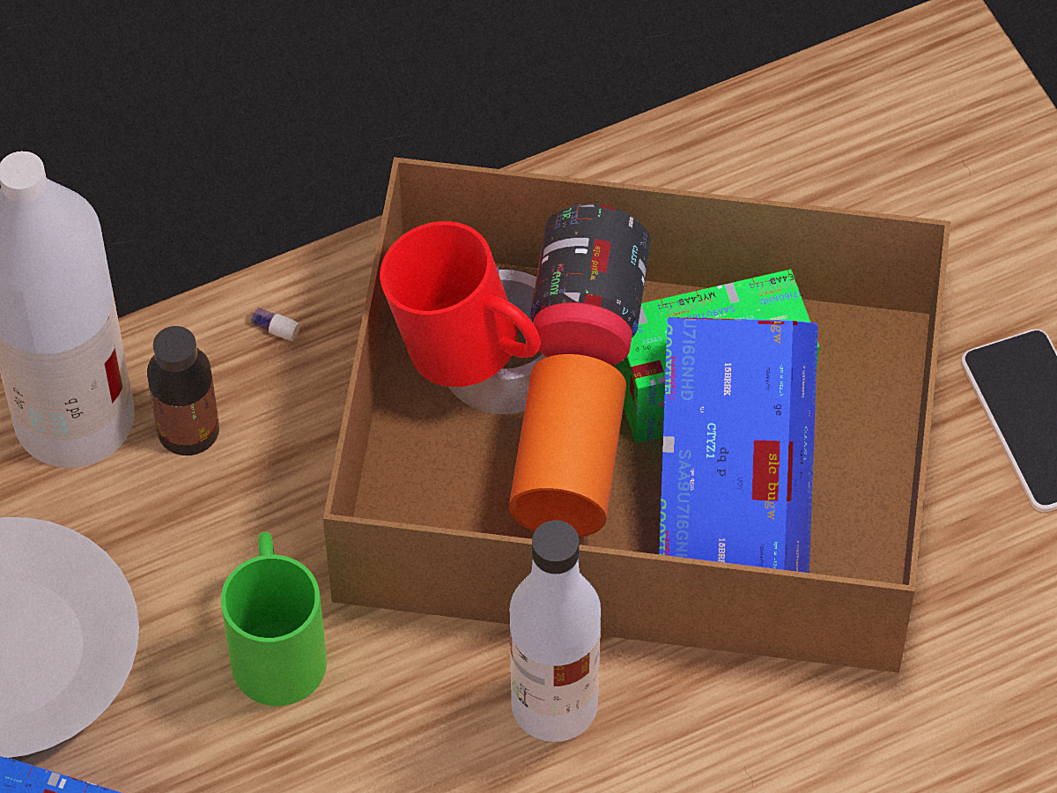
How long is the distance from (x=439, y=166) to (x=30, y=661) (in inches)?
17.92

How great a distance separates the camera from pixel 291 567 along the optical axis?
246.0 cm

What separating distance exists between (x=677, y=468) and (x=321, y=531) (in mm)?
267

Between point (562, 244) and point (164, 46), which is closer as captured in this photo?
point (562, 244)

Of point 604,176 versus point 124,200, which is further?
point 124,200

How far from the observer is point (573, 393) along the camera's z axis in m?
2.511

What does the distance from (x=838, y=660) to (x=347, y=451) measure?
0.370m

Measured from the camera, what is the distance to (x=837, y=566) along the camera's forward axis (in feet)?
8.387

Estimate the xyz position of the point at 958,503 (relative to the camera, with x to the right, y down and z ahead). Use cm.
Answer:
(30.7, 7.6, 258.6)

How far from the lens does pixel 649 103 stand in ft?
12.457

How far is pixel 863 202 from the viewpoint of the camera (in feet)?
8.928

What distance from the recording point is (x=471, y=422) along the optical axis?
261.9 centimetres

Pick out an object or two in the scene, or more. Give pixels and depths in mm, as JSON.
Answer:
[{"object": "phone", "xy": [1021, 407], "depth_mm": 2618}, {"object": "jar", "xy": [590, 282], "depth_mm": 2505}]

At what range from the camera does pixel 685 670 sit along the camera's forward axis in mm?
2518

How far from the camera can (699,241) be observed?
2.628 meters

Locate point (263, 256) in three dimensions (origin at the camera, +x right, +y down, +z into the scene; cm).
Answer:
(-27.0, -14.3, 369.9)

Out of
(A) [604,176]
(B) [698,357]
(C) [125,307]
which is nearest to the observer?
(B) [698,357]

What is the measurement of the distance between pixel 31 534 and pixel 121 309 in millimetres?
1129
